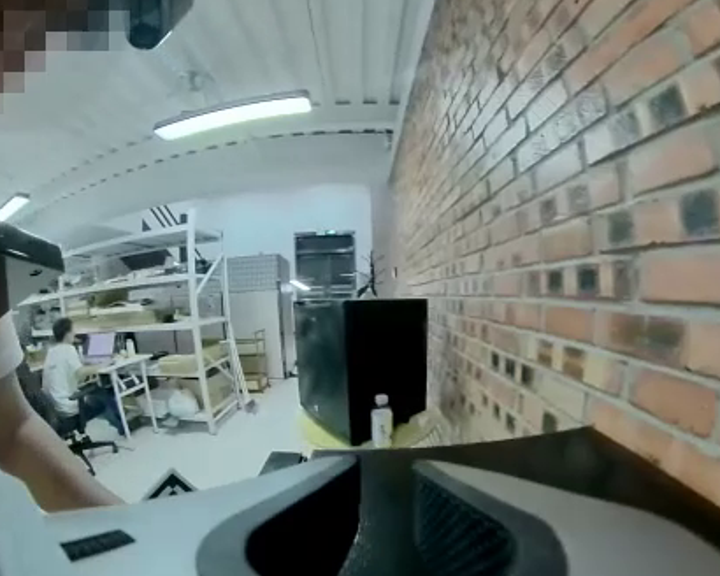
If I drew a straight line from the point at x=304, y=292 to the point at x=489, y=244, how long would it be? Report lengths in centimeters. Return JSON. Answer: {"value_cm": 370.6}
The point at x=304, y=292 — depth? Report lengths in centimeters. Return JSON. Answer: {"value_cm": 412.4}
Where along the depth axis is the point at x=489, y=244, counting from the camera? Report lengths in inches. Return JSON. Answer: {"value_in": 24.3}
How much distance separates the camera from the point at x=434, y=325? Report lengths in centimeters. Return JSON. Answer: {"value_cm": 115.1}
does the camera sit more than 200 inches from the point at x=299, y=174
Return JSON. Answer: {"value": false}
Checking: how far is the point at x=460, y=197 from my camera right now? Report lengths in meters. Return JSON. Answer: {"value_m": 0.802}
